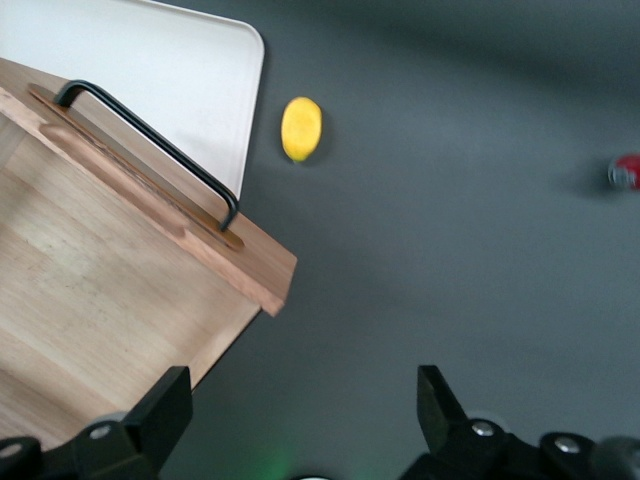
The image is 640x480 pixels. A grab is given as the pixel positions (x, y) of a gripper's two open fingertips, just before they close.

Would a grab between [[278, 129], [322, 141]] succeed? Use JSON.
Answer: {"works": true}

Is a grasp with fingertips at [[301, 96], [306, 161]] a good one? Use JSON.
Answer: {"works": true}

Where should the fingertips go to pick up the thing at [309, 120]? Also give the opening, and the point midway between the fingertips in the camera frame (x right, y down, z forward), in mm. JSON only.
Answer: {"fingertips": [[276, 129], [328, 130]], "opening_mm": 73, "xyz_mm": [-32, -158, 550]}

